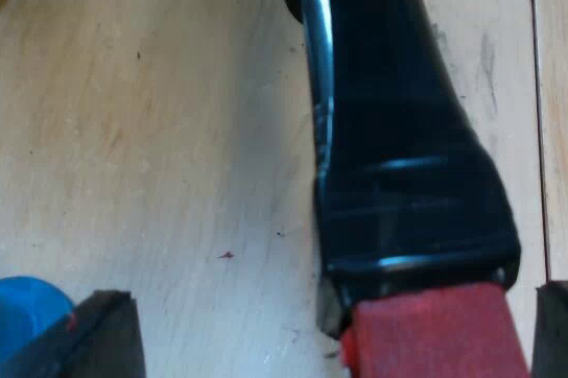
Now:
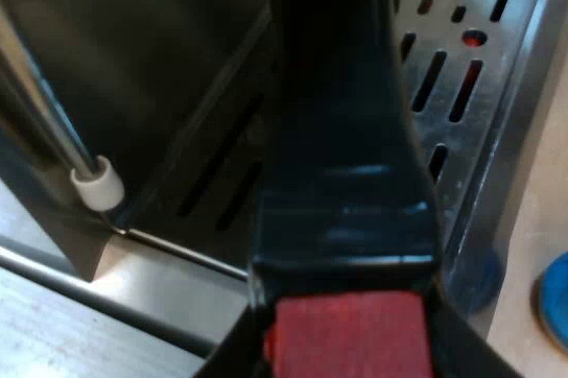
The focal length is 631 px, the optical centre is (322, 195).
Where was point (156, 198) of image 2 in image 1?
out of view
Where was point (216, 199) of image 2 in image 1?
out of view
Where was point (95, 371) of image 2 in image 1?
out of view
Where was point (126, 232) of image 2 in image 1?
out of view
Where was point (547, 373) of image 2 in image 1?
out of view
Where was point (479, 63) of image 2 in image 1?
out of view
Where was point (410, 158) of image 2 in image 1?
moved
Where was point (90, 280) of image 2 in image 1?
out of view
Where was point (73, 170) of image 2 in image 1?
out of view
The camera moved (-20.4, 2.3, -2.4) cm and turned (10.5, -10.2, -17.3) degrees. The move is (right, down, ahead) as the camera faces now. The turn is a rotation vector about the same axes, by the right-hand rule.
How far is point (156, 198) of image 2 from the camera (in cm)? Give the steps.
Same point in image 1: out of view, so can't triangulate
Depth ≈ 23.6 cm
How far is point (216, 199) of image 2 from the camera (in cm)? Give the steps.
Same point in image 1: out of view, so can't triangulate
Depth ≈ 23.6 cm
